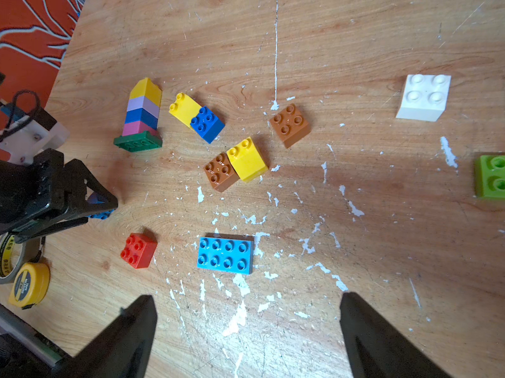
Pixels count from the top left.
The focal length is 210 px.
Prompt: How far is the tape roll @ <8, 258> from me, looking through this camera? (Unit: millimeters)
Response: Around 385 millimeters.

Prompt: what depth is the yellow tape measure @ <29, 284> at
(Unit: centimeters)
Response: Estimated at 32.5 centimeters.

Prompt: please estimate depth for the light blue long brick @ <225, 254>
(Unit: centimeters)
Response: That's 23.0 centimeters.

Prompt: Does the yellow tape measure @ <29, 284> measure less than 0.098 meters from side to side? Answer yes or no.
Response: yes

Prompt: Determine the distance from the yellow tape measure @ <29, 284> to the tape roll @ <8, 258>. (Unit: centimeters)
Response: Straight line: 11.8 centimeters.

